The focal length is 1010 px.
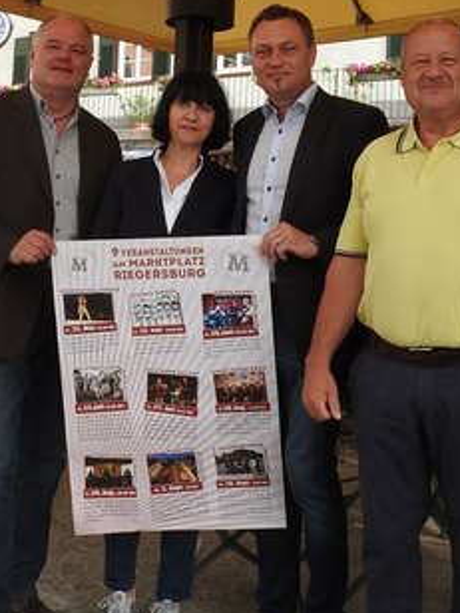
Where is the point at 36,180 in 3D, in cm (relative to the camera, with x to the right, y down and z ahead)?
(-65, -43, 336)

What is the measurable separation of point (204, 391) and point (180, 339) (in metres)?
0.18

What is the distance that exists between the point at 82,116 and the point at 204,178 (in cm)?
55

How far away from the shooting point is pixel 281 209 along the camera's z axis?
3.19 meters

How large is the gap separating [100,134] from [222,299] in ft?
2.73

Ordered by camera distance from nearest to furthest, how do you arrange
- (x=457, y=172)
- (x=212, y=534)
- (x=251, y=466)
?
(x=457, y=172) → (x=251, y=466) → (x=212, y=534)

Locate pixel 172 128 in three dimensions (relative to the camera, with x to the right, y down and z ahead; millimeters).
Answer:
(-189, -586, 3279)

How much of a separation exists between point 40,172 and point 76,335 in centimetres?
58

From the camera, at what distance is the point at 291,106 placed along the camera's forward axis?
325 centimetres

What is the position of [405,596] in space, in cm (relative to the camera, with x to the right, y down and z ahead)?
(48, 79, 291)

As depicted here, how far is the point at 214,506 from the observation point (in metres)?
3.26

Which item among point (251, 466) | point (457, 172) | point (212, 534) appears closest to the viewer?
point (457, 172)

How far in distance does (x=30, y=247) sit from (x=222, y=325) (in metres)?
0.65

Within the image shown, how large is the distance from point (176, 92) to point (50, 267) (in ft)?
2.34

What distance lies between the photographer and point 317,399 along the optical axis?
2.96 meters

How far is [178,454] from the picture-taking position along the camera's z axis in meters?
3.28

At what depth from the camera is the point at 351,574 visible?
4.20 m

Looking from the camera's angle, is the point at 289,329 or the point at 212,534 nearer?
the point at 289,329

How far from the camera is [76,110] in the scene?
3.55m

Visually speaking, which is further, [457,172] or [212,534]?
[212,534]

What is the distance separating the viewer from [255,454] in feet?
10.7

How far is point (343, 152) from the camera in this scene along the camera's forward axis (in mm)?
3170

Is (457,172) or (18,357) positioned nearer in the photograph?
(457,172)
